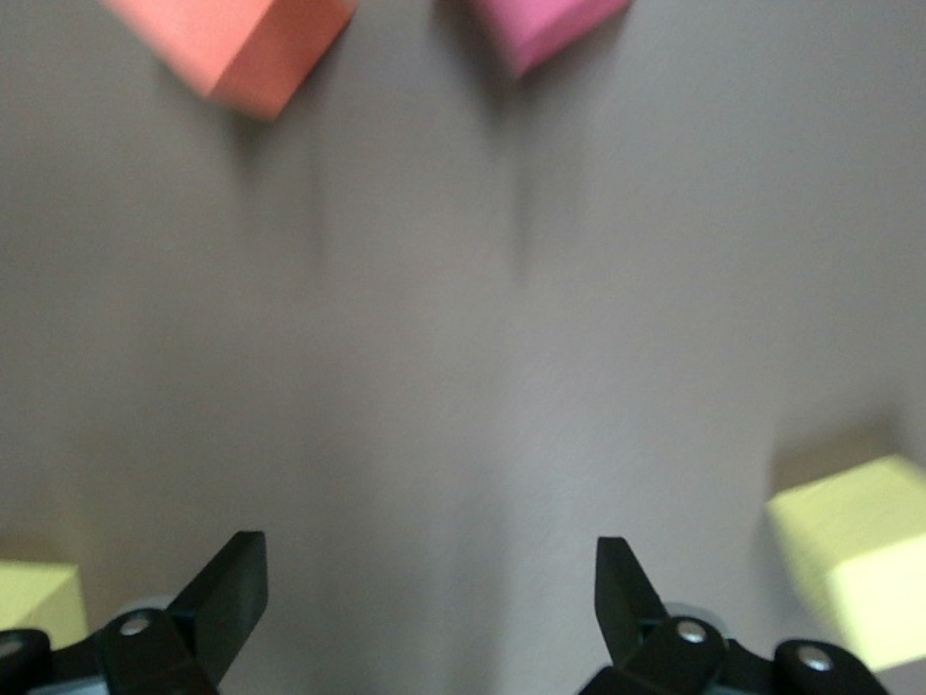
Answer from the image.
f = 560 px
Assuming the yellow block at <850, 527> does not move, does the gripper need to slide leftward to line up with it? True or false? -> false
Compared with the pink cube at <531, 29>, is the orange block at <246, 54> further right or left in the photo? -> left
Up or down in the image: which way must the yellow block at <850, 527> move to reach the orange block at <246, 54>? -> up
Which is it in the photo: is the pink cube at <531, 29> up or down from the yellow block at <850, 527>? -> up
